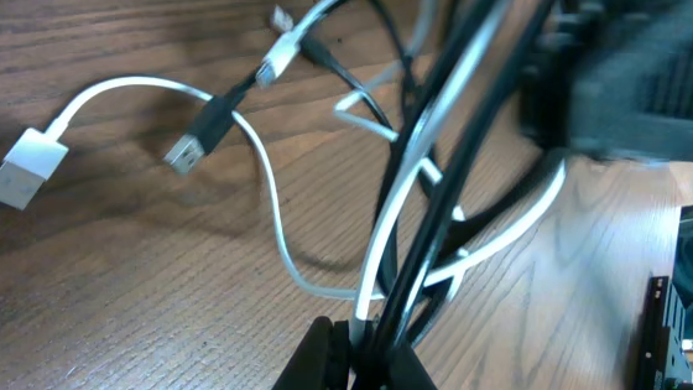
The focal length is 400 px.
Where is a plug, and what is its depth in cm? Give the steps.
Location: (32, 160)
Edge pixels: (2, 203), (47, 138)
Span in the image = sqrt((47 - 2)^2 + (203 - 138)^2) = 79 px
Actual span ≈ 2.6 cm
Depth = focal length * actual span / span in the image = 400 * 2.6 / 79 = 13.2 cm
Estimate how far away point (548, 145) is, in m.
0.080
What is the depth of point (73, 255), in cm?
14.3
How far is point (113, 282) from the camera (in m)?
0.149
